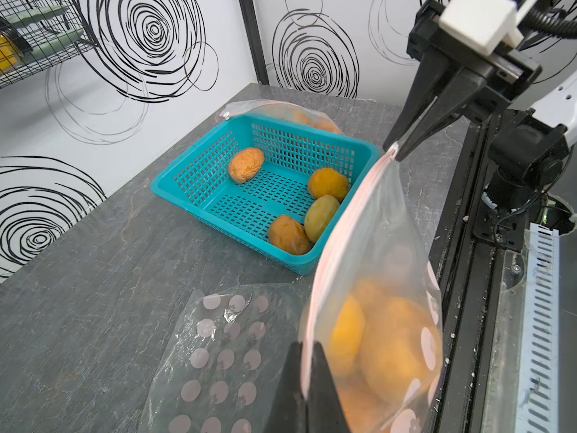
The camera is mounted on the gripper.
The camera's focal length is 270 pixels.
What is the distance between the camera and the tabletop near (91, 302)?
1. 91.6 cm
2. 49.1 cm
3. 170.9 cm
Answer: 2.
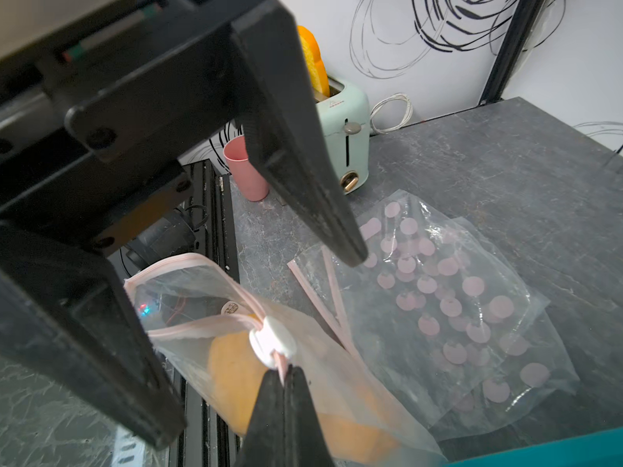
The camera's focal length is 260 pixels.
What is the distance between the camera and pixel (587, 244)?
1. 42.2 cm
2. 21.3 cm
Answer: 1.
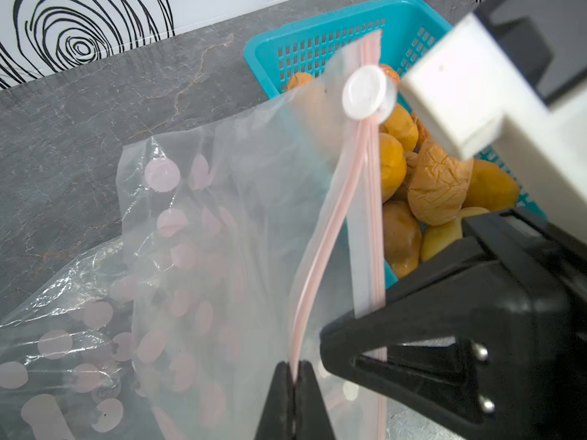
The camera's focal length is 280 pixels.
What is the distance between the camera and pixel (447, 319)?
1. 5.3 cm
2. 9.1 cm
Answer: 2.
